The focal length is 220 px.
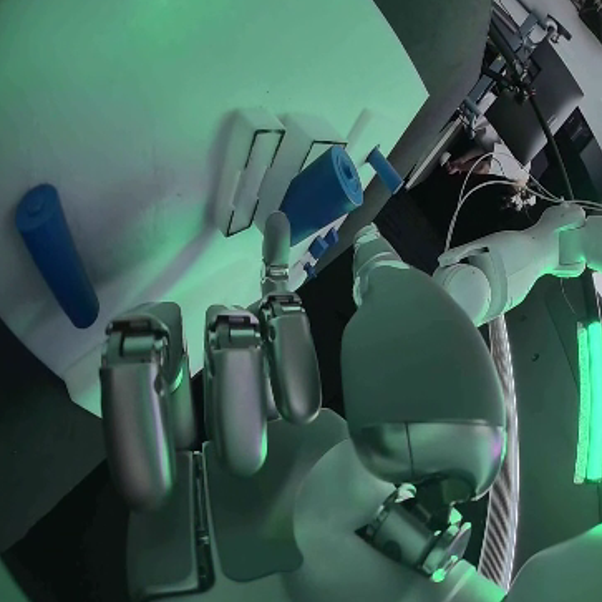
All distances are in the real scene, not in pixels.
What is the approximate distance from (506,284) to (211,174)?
0.392 metres

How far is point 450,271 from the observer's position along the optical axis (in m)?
0.280

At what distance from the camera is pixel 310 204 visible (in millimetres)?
121

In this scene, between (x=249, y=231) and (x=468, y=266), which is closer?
(x=249, y=231)

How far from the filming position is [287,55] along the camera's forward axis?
7.2 centimetres

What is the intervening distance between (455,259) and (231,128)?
342 mm

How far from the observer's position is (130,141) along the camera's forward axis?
5.4 centimetres

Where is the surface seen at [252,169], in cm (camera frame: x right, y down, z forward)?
(-2.3, -4.8, 9.5)

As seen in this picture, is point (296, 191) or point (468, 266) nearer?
point (296, 191)

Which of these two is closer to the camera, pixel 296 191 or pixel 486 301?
pixel 296 191

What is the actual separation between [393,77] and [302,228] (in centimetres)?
13.0

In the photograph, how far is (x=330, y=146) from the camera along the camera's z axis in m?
0.112

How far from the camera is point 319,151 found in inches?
4.35

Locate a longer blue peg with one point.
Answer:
(55,251)

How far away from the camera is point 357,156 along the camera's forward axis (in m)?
0.187

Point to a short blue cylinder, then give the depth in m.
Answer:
(324, 189), 0.114 m

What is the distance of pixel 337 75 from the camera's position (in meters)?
0.099

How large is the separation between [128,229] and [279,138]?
0.074 m

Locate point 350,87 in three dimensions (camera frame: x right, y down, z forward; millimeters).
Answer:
(30, -109, 114)
